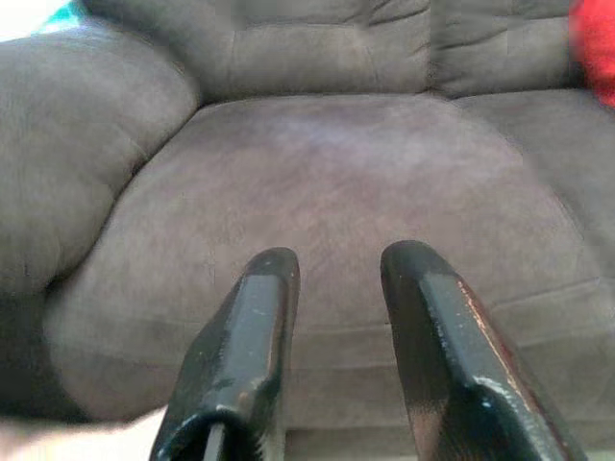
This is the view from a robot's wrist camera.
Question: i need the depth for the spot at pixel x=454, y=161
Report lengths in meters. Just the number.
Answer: 0.427

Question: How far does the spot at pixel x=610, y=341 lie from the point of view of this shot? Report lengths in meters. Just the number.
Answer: 0.345

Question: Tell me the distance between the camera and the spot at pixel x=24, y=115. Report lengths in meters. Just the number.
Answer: 0.336

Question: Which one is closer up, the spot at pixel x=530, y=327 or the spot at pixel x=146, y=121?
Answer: spot at pixel x=530, y=327

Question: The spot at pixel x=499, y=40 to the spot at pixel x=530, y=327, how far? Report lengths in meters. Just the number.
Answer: 0.588

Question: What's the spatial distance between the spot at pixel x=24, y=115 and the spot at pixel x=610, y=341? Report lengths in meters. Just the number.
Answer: 0.555

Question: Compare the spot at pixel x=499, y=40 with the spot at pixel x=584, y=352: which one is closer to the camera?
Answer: spot at pixel x=584, y=352

